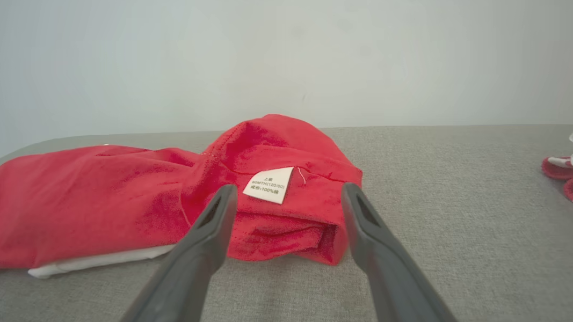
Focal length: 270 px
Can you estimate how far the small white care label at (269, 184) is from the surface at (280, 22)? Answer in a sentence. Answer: The estimated distance from the small white care label at (269, 184) to the surface at (280, 22) is 16.8 inches.
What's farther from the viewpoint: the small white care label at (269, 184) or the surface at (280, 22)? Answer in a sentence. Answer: Between the surface at (280, 22) and the small white care label at (269, 184), the one that lies farther from the camera is the surface at (280, 22).
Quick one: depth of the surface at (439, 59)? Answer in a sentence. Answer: The image puts the surface at (439, 59) at a depth of 18.8 inches.
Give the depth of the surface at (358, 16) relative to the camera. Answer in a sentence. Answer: The surface at (358, 16) lies at roughly 18.7 inches from the camera.
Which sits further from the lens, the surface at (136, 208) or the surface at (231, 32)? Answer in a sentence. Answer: Measured from the camera, the farther of the surface at (231, 32) and the surface at (136, 208) is the surface at (231, 32).
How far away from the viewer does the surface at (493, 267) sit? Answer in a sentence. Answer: In this image, the depth of the surface at (493, 267) is roughly 6.3 inches.
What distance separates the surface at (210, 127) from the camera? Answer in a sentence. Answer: Measured from the camera, the surface at (210, 127) is 24.9 inches away.
